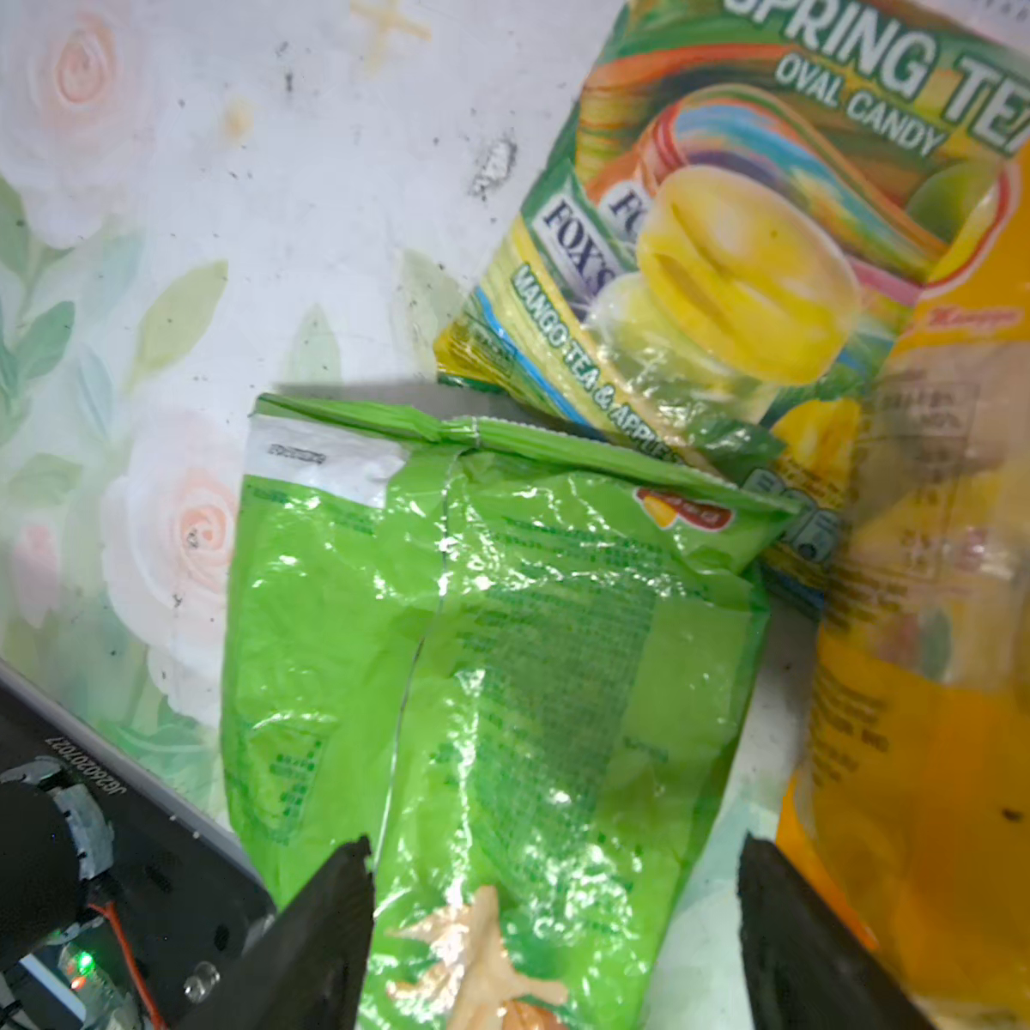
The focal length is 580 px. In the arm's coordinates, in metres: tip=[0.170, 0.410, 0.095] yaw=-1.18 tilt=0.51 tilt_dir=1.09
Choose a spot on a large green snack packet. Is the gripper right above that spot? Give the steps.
Large green snack packet: pixel (498, 624)
Where the gripper would land: (599, 781)
Error right in the picture ≈ -0.027 m
Error up in the picture ≈ 0.029 m
Picture right, in the arm's axes = (cos(yaw), sin(yaw)) = (cos(-1.18), sin(-1.18)) = (0.381, -0.925)
Picture up, in the arm's axes = (-sin(yaw), cos(yaw)) = (0.925, 0.381)
Move = error right · picture right + error up · picture up = -0.027 · (0.381, -0.925) + 0.029 · (0.925, 0.381) = (0.017, 0.036) m
Goal = tip + move = (0.170, 0.410) + (0.017, 0.036) = (0.187, 0.446) m
Distance to move = √(0.017² + 0.036²) = 0.040 m
Lined up (within 0.02 m)? 0.040 ≥ 0.02, so no
